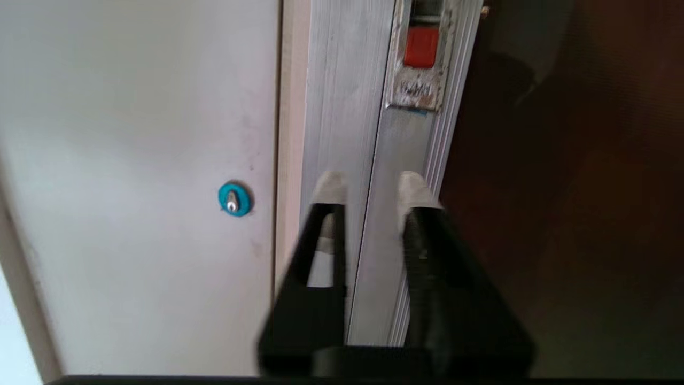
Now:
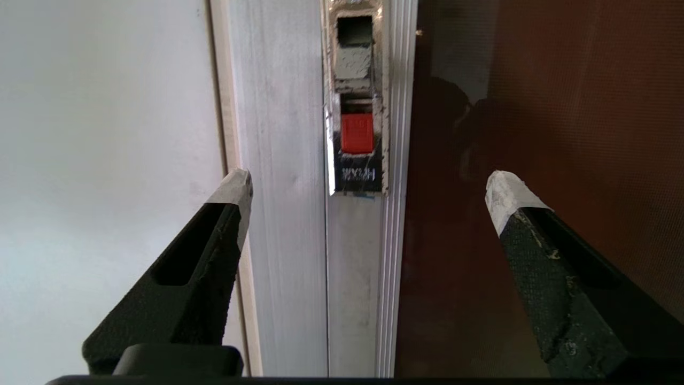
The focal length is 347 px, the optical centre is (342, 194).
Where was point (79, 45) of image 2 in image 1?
out of view
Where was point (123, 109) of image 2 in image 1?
[190, 39]
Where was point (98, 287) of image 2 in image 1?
[151, 205]
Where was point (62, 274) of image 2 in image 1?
[122, 188]
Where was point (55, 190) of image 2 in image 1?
[123, 110]
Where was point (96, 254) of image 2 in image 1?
[152, 174]
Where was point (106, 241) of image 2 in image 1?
[162, 163]
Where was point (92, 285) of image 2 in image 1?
[145, 202]
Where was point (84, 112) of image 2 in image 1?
[155, 37]
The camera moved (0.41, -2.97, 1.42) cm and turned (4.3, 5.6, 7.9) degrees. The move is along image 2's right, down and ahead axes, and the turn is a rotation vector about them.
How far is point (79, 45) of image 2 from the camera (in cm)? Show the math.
Match in image 1: out of view, so can't triangulate
Depth by eye ~ 35.8 cm
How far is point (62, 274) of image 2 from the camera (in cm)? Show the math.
Match in image 1: (122, 188)
Lens distortion: small
Without the rotation = (122, 188) rotated by (-4.3, -5.6, -7.9) degrees = (73, 250)
Parallax in y = 250 - 274 = -24 px
Pixels from centre = 250 - 194 = 56 px
Depth = (focal length * move down - pixels from centre * move ahead) / parallax = (347 * (-2.97) - 56 * 1.42) / (-24) = (-1030.59 - 79.52) / (-24) = -1110.11 / (-24) = 46.3 cm
